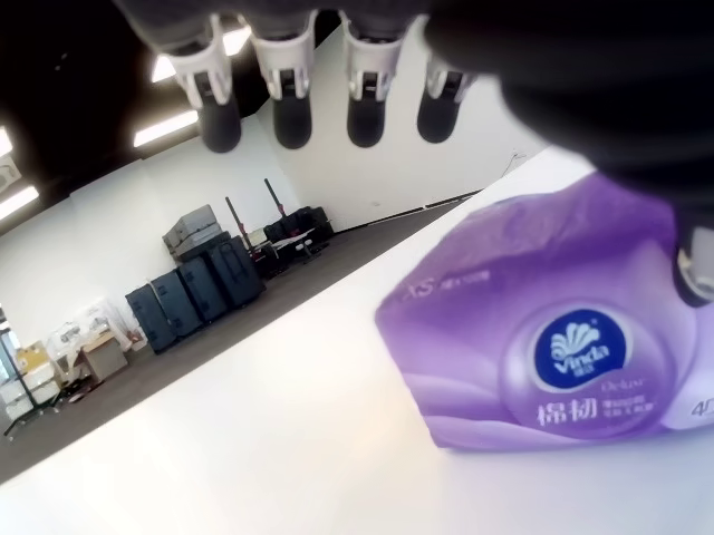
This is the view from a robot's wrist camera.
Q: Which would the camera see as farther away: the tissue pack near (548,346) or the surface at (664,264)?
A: the tissue pack near (548,346)
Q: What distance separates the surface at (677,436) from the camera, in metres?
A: 0.098 metres
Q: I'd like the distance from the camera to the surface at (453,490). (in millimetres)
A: 134 millimetres
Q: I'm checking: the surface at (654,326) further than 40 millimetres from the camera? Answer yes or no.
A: yes
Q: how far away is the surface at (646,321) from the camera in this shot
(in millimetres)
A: 90 millimetres
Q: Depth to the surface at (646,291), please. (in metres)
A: 0.088 metres
